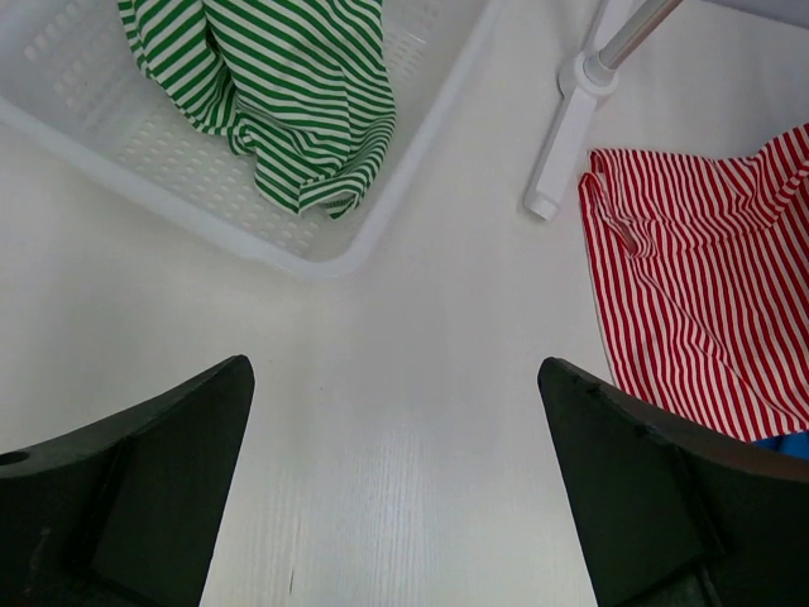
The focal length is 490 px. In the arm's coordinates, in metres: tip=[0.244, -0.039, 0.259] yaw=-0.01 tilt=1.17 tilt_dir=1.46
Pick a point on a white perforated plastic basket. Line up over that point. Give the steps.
White perforated plastic basket: pixel (73, 91)
Going straight down, the gripper lands at: (325, 421)
Offset right in the image: about -0.196 m
Offset up in the image: about 0.220 m
Image right, in the arm's axes = (cos(yaw), sin(yaw)) = (cos(-0.01), sin(-0.01)) = (1.000, -0.010)
Image up, in the arm's axes = (-sin(yaw), cos(yaw)) = (0.010, 1.000)
Move = offset right * image right + offset up * image up = -0.196 * (1.000, -0.010) + 0.220 * (0.010, 1.000) = (-0.194, 0.222) m
Goal = tip + move = (0.244, -0.039) + (-0.194, 0.222) = (0.050, 0.183) m
Distance to move = sqrt((-0.194)^2 + 0.222^2) = 0.295 m
Already lined up (within 0.02 m)? 0.295 >= 0.02, so no
